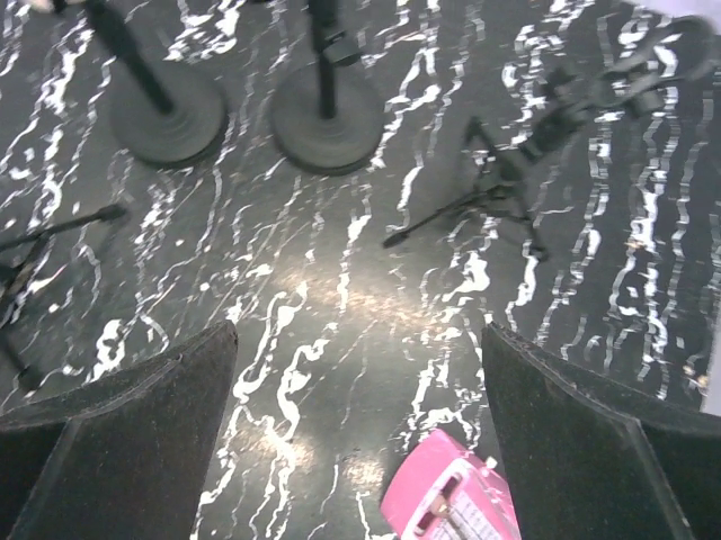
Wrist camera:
**Question:** Give me the range from the camera to the surface at <88, 72>. Measure in centimetres. Roughly is fine. Tell me briefly.
**Answer:** Maybe 43cm.

**Question:** So how far away from us is the surface at <684, 132> in this picture (centimetres)? Roughly is fine. Tell me briefly.
**Answer:** The depth is 48cm.

**Question:** does the surface at <1, 369> exceed 63cm in distance from the camera
**Answer:** No.

**Question:** Between the surface at <73, 484> and the surface at <316, 78>, which is further from where the shot was taken? Tell me briefly.
**Answer:** the surface at <316, 78>

